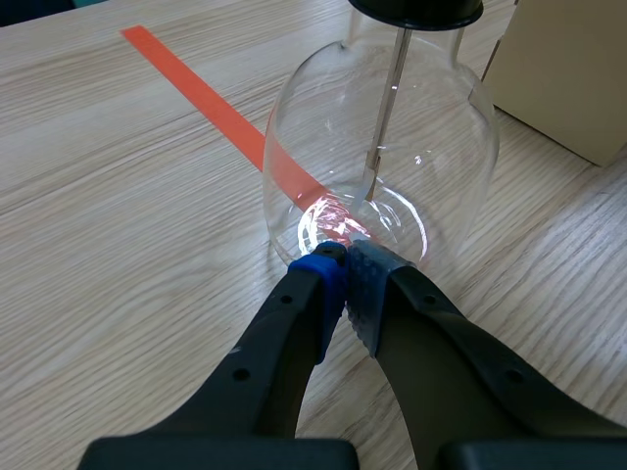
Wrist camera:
From the lens, pixel column 72, row 427 is about 0.147 meters away.
The range from the camera to pixel column 564, row 251 is 0.202 meters.
Seen from the camera, pixel column 87, row 206 lies at a depth of 0.210 meters.
Taking depth into account, pixel column 564, row 251 and pixel column 72, row 427 are 0.241 meters apart.
